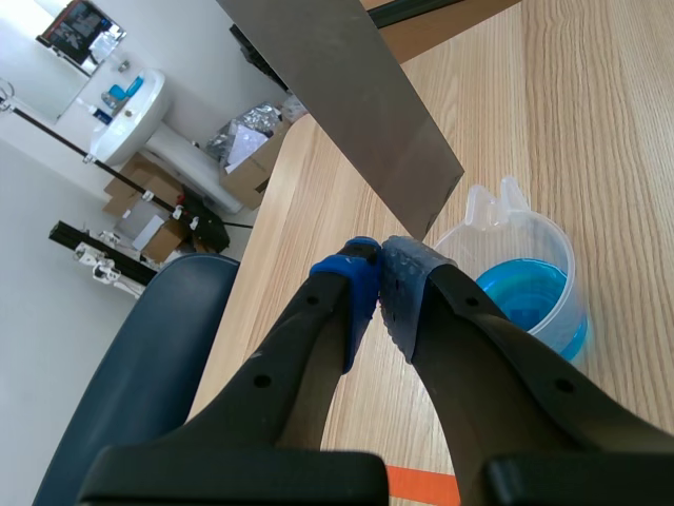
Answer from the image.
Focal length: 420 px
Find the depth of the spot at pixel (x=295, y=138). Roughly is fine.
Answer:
Approximately 69 cm.
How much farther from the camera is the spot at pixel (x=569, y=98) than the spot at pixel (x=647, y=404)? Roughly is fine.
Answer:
Around 15 cm, I think.
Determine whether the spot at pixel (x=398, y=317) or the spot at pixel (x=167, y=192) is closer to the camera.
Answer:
The spot at pixel (x=398, y=317) is closer to the camera.
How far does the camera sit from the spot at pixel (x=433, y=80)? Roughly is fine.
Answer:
53 cm or so.
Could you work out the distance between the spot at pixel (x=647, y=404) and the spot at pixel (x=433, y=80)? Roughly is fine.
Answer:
Roughly 44 cm.
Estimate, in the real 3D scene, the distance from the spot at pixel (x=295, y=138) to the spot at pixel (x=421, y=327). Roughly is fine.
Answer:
About 63 cm apart.
